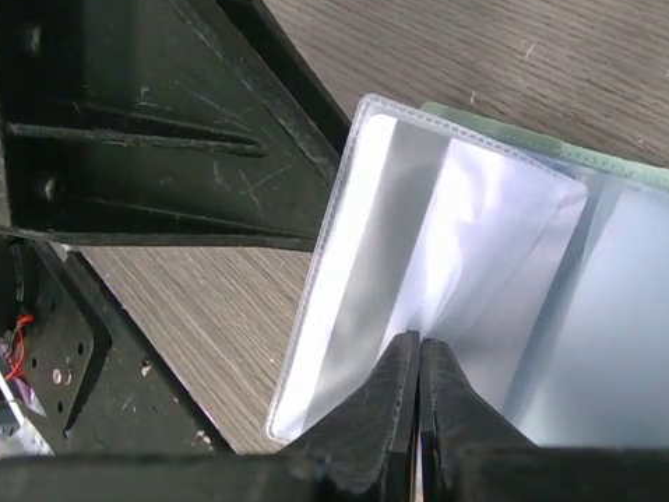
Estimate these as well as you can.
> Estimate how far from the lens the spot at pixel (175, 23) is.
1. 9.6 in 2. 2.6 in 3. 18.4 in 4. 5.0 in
4
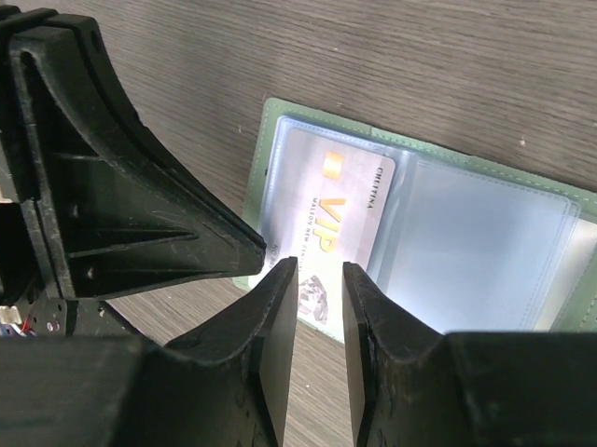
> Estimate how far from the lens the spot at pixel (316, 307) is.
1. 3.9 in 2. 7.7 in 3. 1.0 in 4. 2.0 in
2
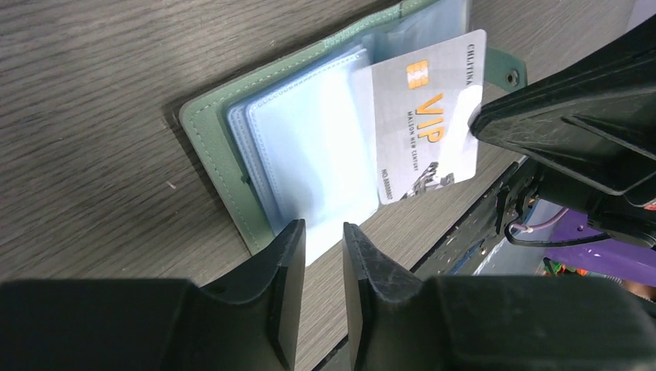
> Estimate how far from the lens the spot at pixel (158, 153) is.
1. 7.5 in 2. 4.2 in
2
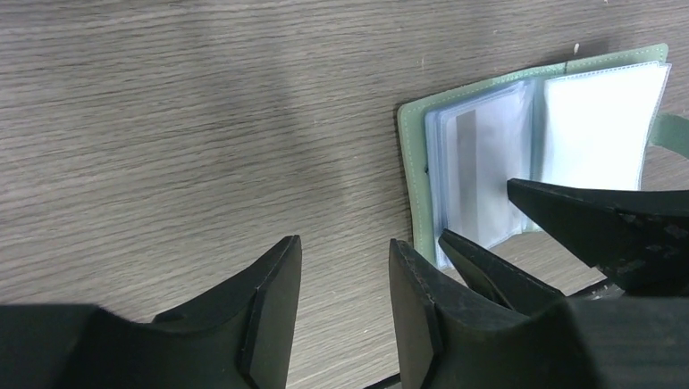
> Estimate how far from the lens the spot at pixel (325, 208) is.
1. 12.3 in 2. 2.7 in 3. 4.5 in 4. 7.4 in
4
